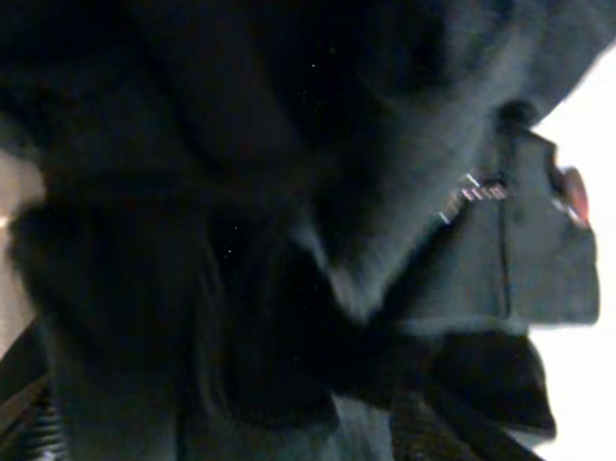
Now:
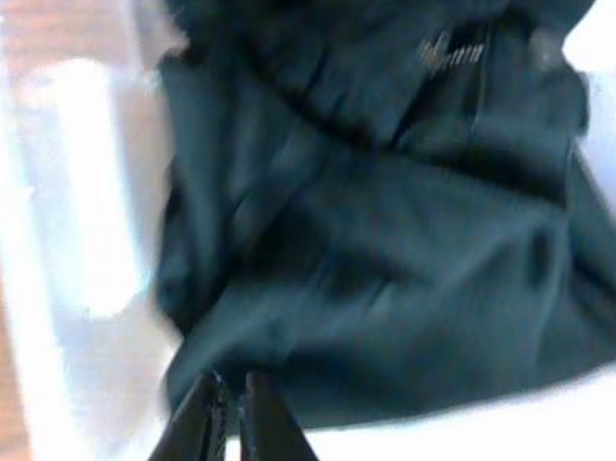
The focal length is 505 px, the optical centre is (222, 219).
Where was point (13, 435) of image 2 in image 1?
out of view
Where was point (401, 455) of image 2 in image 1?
out of view
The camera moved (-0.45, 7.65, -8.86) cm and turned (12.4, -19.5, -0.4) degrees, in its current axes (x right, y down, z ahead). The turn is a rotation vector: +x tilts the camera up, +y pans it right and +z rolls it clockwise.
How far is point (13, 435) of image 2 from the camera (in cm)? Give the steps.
Same point in image 1: out of view, so can't triangulate
Estimated depth ≈ 30.4 cm
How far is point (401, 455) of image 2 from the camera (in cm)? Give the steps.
Same point in image 1: out of view, so can't triangulate
Estimated depth ≈ 28.2 cm
